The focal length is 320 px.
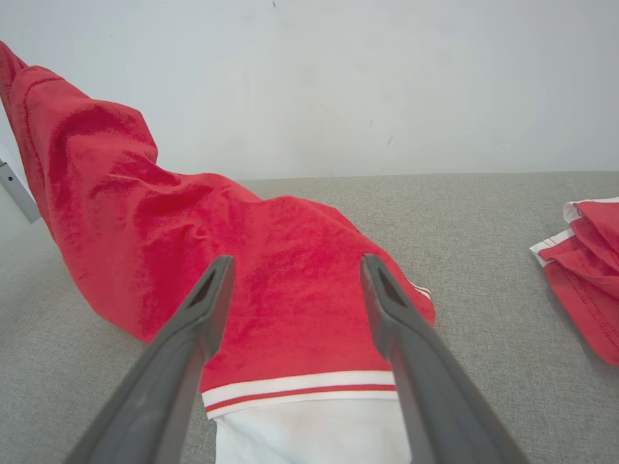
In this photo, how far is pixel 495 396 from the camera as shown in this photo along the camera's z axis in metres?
0.191

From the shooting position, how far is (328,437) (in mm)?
181

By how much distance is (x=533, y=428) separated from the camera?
17.5cm

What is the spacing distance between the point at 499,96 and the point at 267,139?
41.5 centimetres

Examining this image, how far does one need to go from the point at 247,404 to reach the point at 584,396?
0.670ft

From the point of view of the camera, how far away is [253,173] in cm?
70.1

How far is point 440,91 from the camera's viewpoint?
51.8 centimetres

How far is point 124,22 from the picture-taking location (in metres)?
0.579

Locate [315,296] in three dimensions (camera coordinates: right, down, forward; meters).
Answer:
(0.004, 0.050, 0.244)

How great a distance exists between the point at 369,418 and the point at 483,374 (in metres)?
0.080

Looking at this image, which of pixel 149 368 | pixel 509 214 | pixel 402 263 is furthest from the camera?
pixel 509 214

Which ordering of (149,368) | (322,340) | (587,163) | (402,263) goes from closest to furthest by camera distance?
1. (149,368)
2. (322,340)
3. (402,263)
4. (587,163)

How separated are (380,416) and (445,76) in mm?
509

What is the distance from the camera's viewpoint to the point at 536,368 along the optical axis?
0.650 ft

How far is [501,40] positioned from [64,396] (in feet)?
2.188

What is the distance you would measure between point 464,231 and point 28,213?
116.7cm

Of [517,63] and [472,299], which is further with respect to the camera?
[517,63]

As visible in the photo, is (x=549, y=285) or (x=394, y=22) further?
(x=394, y=22)

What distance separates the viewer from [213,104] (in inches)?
24.82

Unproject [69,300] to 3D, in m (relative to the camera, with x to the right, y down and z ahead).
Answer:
(-0.248, 0.071, 0.318)

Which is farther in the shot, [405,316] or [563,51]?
[563,51]

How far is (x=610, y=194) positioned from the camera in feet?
1.137

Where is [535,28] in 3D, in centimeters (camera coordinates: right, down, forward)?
(32.2, -29.1, 43.6)
